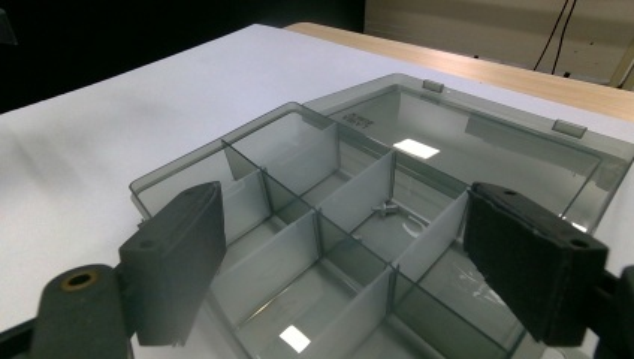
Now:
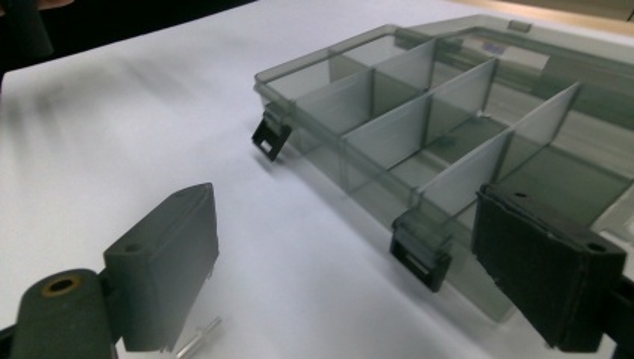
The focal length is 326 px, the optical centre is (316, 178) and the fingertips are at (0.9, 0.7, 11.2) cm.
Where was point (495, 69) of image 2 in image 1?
[395, 161]
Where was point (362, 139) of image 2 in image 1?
[245, 270]
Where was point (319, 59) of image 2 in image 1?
[212, 150]
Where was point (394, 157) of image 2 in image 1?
[288, 276]
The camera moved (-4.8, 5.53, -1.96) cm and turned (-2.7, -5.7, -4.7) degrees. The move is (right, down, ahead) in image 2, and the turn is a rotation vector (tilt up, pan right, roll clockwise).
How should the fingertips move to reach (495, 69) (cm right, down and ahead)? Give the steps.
In image 1: (395, 161)
Lens distortion: small
Corrected for the turn = (395, 161) rotated by (2.7, 5.7, 4.7) degrees = (432, 153)
Shift in y = 153 - 69 = 84 px
Pixels from centre = 153 - 178 = -25 px
Depth = (focal length * move down - pixels from centre * move ahead) / shift = (326 * 5.53 - (-25) * (-1.96)) / 84 = (1802.78 - 49) / 84 = 1753.78 / 84 = 20.9 cm
Right of the camera = (x - centre x) * depth / focal length = (495 - 316) * 20.9 / 326 = 11.5 cm
Down from the camera = (y - centre y) * depth / focal length = (69 - 178) * 20.9 / 326 = -7.0 cm
Offset = (right, down, depth) - fingertips = (11.5, -7.0, 20.9) - (0.9, 0.7, 11.2) = (10.6, -7.7, 9.7) cm
Between the fingers? no
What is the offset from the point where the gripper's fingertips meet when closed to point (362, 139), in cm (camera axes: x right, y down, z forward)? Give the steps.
In image 1: (245, 270)
Lens distortion: small
Corrected for the turn = (245, 270) rotated by (2.7, 5.7, 4.7) degrees = (273, 248)
Shift in y = 248 - 139 = 109 px
Pixels from centre = 248 - 178 = 70 px
Depth = (focal length * move down - pixels from centre * move ahead) / shift = (326 * 5.53 - 70 * (-1.96)) / 109 = (1802.78 - (-137.2)) / 109 = 1939.98 / 109 = 17.8 cm
Right of the camera = (x - centre x) * depth / focal length = (362 - 316) * 17.8 / 326 = 2.5 cm
Down from the camera = (y - centre y) * depth / focal length = (139 - 178) * 17.8 / 326 = -2.1 cm
Offset = (right, down, depth) - fingertips = (2.5, -2.1, 17.8) - (0.9, 0.7, 11.2) = (1.6, -2.8, 6.6) cm
Between the fingers? no
